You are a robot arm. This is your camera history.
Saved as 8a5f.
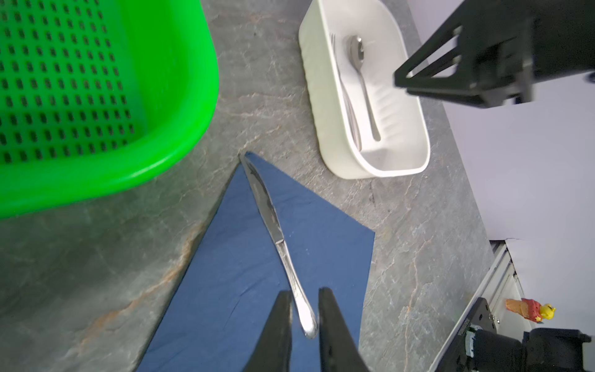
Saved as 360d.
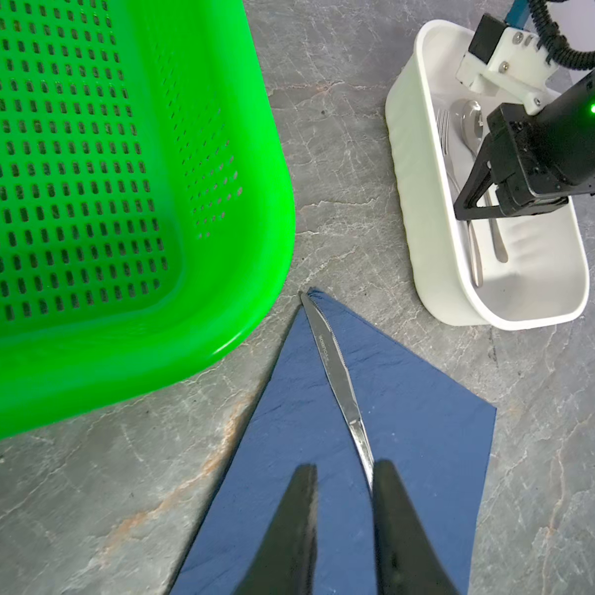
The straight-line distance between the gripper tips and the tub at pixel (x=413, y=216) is 22.3 centimeters.
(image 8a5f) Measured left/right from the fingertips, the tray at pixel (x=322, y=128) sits 3.0 centimeters right.
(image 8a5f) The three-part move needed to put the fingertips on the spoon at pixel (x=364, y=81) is 11.1 centimeters right, 7.3 centimeters up and 32.3 centimeters forward.
